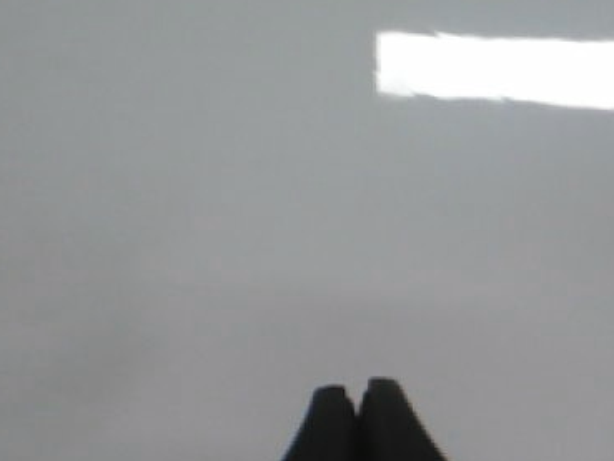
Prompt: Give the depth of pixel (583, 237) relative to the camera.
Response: 24.1 centimetres.

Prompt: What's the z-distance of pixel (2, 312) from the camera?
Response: 27.5 centimetres.

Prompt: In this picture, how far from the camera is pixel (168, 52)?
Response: 28.4 centimetres.

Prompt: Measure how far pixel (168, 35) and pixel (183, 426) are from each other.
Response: 13.2 centimetres.

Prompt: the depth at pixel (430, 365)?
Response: 24.3 centimetres.

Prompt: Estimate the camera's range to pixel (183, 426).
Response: 25.4 centimetres.

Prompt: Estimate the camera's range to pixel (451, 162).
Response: 25.5 centimetres.

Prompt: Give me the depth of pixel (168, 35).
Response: 28.6 centimetres.

